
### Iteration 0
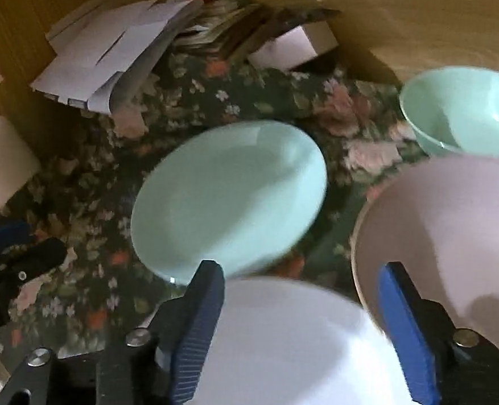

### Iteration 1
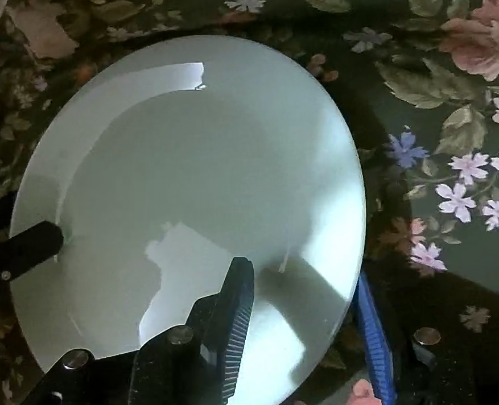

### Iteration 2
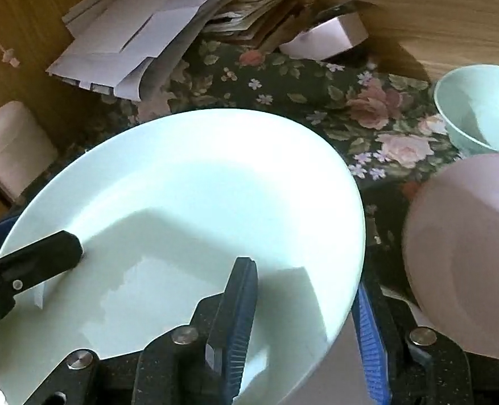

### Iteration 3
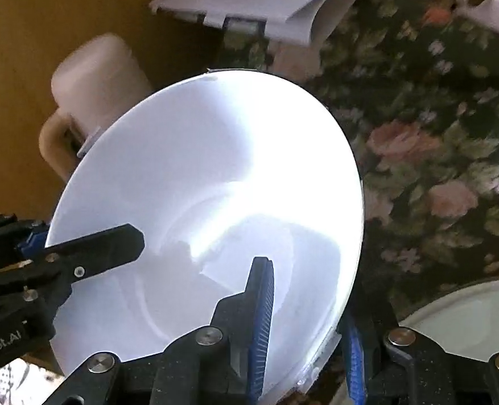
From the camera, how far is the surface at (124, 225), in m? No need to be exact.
0.16m

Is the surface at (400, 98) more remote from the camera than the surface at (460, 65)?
yes

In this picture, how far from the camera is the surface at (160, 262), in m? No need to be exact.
0.17m

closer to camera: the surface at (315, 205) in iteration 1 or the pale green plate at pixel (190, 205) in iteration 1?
the surface at (315, 205) in iteration 1

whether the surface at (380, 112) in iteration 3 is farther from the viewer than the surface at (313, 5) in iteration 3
yes

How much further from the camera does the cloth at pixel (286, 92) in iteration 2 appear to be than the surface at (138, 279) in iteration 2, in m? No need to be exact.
0.16m

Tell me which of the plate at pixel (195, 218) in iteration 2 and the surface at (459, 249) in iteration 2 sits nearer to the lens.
the plate at pixel (195, 218) in iteration 2

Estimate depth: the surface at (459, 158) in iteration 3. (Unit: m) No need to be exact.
0.23m

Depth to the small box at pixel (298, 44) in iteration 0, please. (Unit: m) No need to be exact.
0.30m

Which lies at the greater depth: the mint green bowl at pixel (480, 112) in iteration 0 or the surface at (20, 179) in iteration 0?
the surface at (20, 179) in iteration 0

